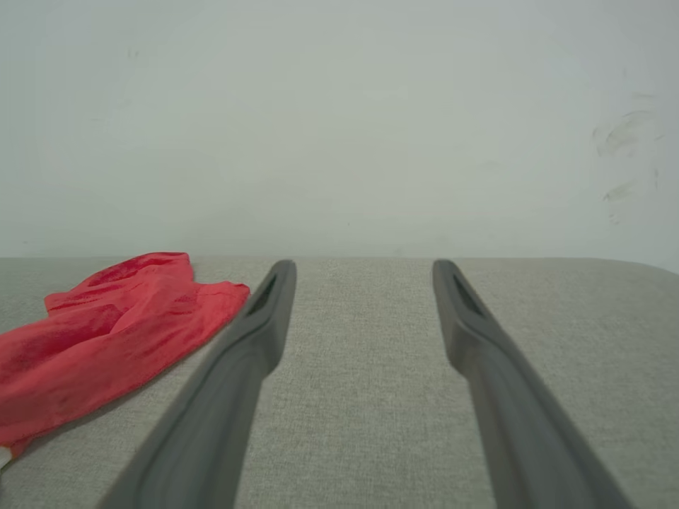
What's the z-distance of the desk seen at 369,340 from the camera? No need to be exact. 11 in from the camera.
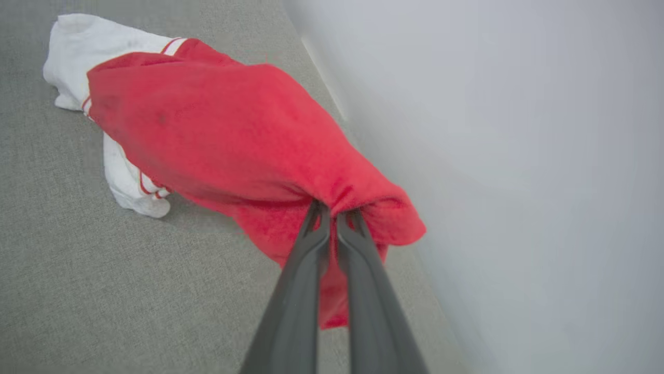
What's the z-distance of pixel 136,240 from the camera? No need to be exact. 9 in from the camera.
